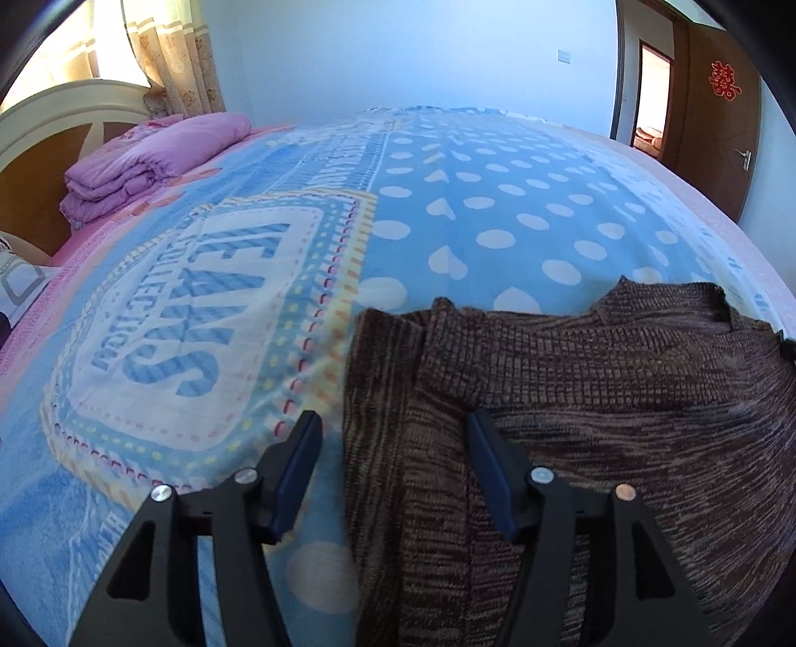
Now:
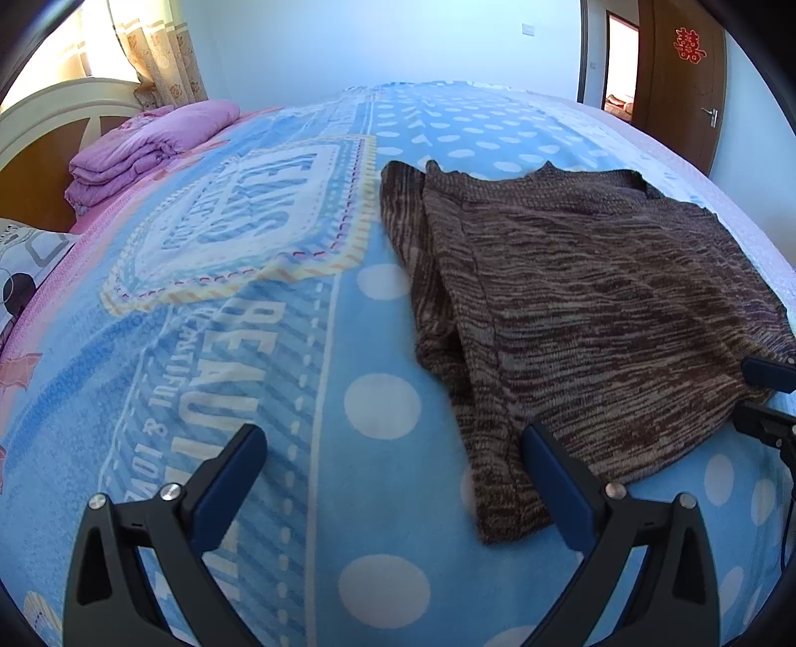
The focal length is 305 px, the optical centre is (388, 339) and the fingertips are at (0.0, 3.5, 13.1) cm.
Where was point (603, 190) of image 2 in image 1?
[694, 344]
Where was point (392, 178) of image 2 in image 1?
[367, 349]
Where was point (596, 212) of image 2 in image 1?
[689, 405]
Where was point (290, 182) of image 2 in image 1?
[243, 280]
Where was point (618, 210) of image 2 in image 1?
[717, 394]
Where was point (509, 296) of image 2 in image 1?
out of view
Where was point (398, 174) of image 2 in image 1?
[379, 342]
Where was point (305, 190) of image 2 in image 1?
[254, 308]
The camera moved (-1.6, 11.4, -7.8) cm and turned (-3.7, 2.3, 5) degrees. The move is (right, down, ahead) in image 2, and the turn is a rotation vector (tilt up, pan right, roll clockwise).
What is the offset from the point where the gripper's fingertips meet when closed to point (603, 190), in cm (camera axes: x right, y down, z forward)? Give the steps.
In image 1: (694, 344)
Lens distortion: too large to triangulate
Depth by eye ≈ 20.2 cm
Right of the camera ≈ 19.6 cm
Down from the camera ≈ -13.5 cm
Offset = (right, down, depth) - fingertips = (19.6, -13.5, 20.2) - (0.0, 3.5, 13.1) = (19.6, -17.0, 7.1) cm
If I closed now, would that point be between the fingertips? no
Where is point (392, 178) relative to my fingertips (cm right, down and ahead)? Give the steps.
In image 1: (367, 349)
Lens distortion: too large to triangulate
Depth by eye ≈ 20.3 cm
Right of the camera ≈ 0.3 cm
Down from the camera ≈ -11.8 cm
Offset = (right, down, depth) - fingertips = (0.3, -11.8, 20.3) - (0.0, 3.5, 13.1) = (0.3, -15.3, 7.2) cm
If I closed now, would that point be between the fingertips? no
